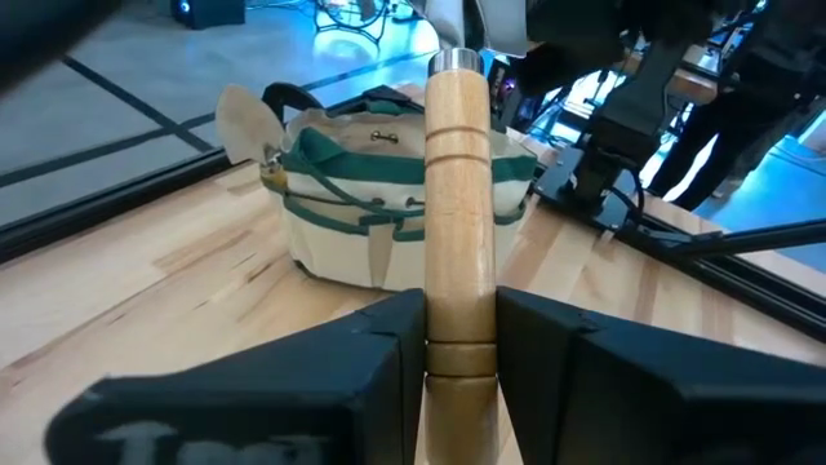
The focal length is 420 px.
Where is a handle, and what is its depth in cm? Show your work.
Location: (460, 270)
Edges: (426, 257), (493, 256)
Span in pixels = sqrt((493 - 426)^2 + (257 - 256)^2) = 67 px
Actual span: about 1.6 cm
Distance from the camera = focal length * actual span / span in pixels = 420 * 1.6 / 67 = 10.0 cm
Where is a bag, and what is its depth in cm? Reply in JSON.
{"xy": [349, 195], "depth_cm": 30.8}
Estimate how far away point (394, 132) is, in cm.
37.6
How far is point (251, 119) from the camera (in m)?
0.298
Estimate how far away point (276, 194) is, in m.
0.336
